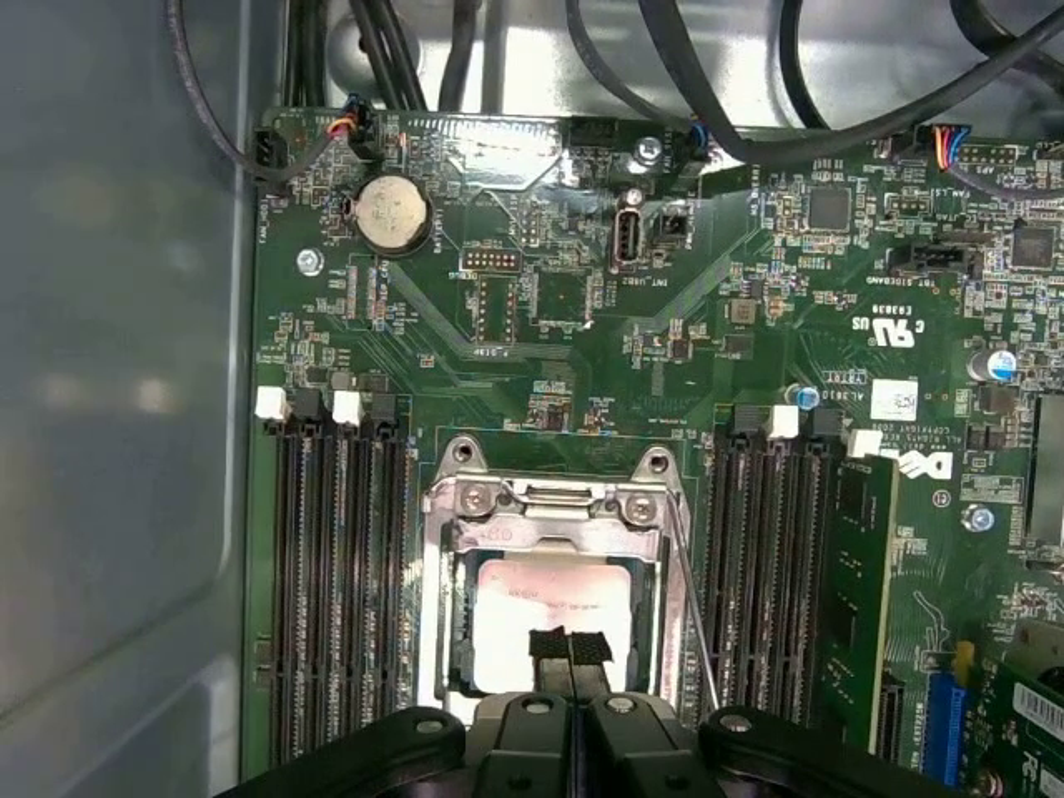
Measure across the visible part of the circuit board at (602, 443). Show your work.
True size ~ 22.7 cm
Endpoints: (253, 443), (1034, 443)
Size in the image = 1034 - 253 = 781 px
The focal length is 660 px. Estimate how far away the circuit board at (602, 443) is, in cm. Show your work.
Distance = focal length * true size / size in the image = 660 * 22.7 / 781 = 19.2 cm
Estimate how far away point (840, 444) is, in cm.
18.1
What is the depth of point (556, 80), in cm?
20.1
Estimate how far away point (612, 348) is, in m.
0.190
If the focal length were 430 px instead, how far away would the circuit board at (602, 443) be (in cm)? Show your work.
Distance = focal length * true size / size in the image = 430 * 22.7 / 781 = 12.5 cm
